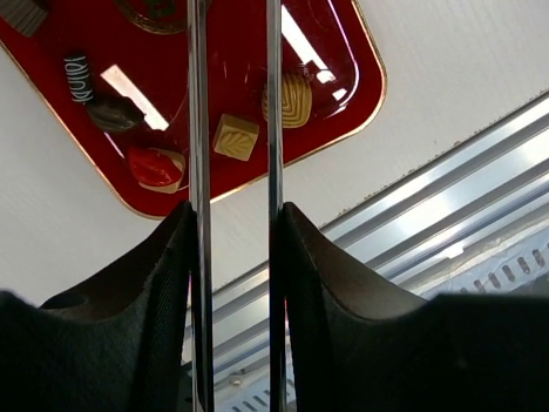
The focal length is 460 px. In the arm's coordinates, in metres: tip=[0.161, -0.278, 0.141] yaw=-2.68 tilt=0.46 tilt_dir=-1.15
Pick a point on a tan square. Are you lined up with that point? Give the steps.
Tan square: at (236, 137)
Going straight down, the gripper lands at: (233, 99)
Error right in the image ≈ 0.000 m
Error up in the image ≈ -0.019 m
Image right, in the arm's axes = (cos(yaw), sin(yaw)) = (cos(-2.68), sin(-2.68)) = (-0.895, -0.445)
Image up, in the arm's axes = (-sin(yaw), cos(yaw)) = (0.445, -0.895)
Move = error right · image right + error up · image up = 0.000 · (-0.895, -0.445) + (-0.019) · (0.445, -0.895) = (-0.008, 0.017) m
Target = tip + move = (0.161, -0.278) + (-0.008, 0.017) = (0.153, -0.261) m
Distance to move = √((-0.008)² + 0.017²) = 0.019 m
Lined up (within 0.02 m)? 0.019 < 0.02, so yes
